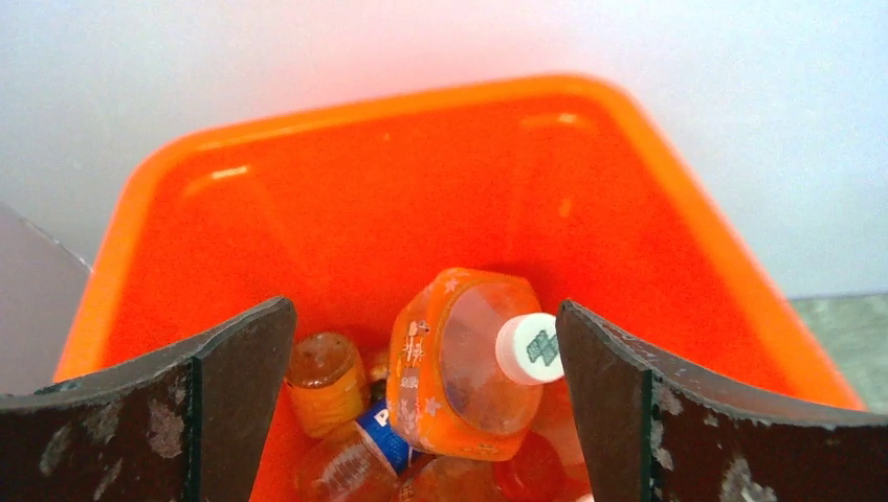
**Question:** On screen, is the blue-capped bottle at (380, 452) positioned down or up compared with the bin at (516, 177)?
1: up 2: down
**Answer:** 2

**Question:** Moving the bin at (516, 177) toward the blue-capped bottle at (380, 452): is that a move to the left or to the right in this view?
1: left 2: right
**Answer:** 1

